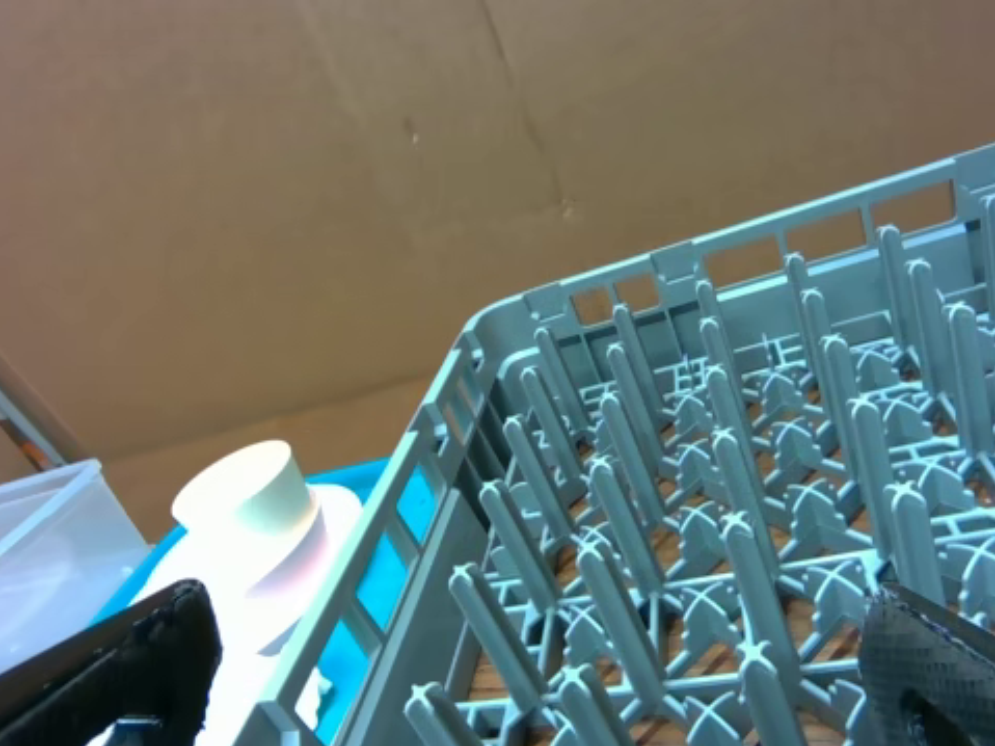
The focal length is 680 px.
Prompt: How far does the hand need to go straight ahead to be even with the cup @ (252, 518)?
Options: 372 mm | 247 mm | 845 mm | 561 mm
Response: 247 mm

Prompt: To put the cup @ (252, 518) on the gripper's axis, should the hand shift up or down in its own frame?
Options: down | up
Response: down

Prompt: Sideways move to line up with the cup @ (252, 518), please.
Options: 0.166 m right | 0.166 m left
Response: 0.166 m left

